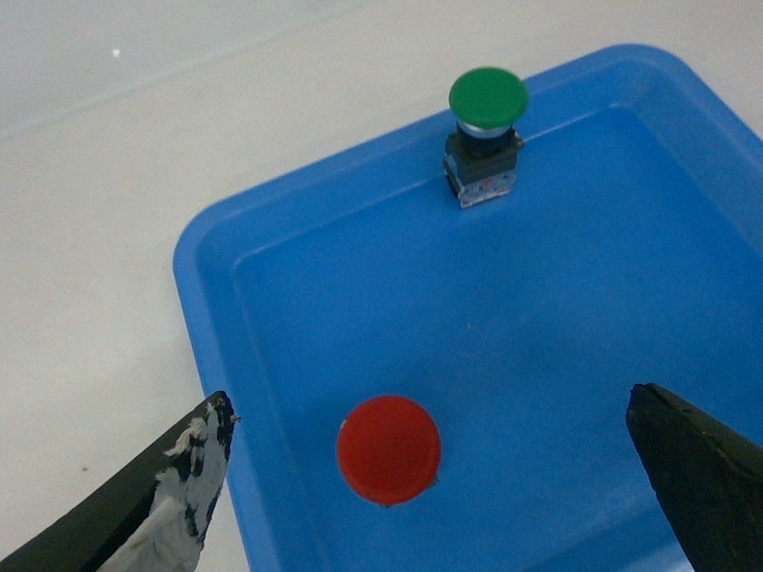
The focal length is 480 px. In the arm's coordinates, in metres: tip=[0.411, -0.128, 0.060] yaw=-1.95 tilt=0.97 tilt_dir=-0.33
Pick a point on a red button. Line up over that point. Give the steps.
Red button: pixel (389, 449)
Spot straight below the gripper: (440, 453)
Offset right in the image ≈ -0.018 m
Offset up in the image ≈ 0.002 m
Image right, in the arm's axes = (cos(yaw), sin(yaw)) = (cos(-1.95), sin(-1.95)) = (-0.370, -0.929)
Image up, in the arm's axes = (-sin(yaw), cos(yaw)) = (0.929, -0.370)
Move = offset right × image right + offset up × image up = -0.018 × (-0.370, -0.929) + 0.002 × (0.929, -0.370) = (0.009, 0.016) m
New position = tip + move = (0.411, -0.128) + (0.009, 0.016) = (0.420, -0.112) m
Length of the move = √(0.009² + 0.016²) = 0.018 m
Lined up before moving (within 0.02 m)? 0.018 < 0.02, so yes
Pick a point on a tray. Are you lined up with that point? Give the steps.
Tray: pixel (215, 286)
Spot straight below the gripper: (440, 453)
Offset right in the image ≈ -0.120 m
Offset up in the image ≈ 0.101 m
Image right, in the arm's axes = (cos(yaw), sin(yaw)) = (cos(-1.95), sin(-1.95)) = (-0.370, -0.929)
Image up, in the arm's axes = (-sin(yaw), cos(yaw)) = (0.929, -0.370)
Move = offset right × image right + offset up × image up = -0.120 × (-0.370, -0.929) + 0.101 × (0.929, -0.370) = (0.138, 0.074) m
New position = tip + move = (0.411, -0.128) + (0.138, 0.074) = (0.549, -0.054) m
Length of the move = √(0.138² + 0.074²) = 0.157 m
Lined up (within 0.02 m)? 0.157 ≥ 0.02, so no
